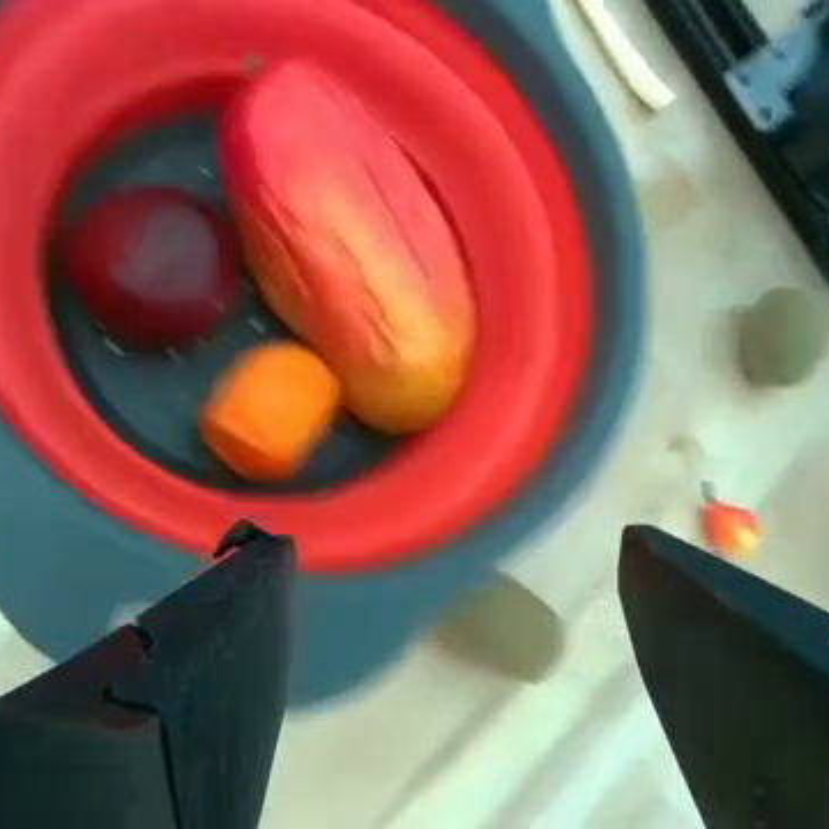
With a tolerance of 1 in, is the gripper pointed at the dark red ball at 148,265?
no
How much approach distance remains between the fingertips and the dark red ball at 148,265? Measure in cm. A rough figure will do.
11 cm ahead.
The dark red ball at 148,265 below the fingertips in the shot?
No.
